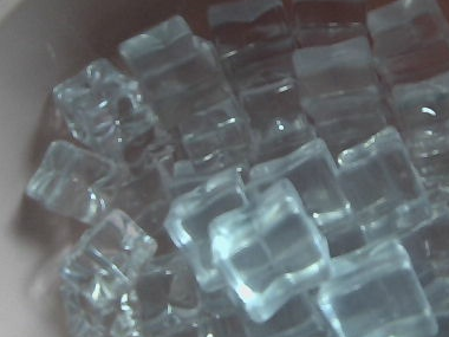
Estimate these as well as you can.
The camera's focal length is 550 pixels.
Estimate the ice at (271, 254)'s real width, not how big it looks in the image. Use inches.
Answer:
About 1 in
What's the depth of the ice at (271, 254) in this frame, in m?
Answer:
About 0.15 m
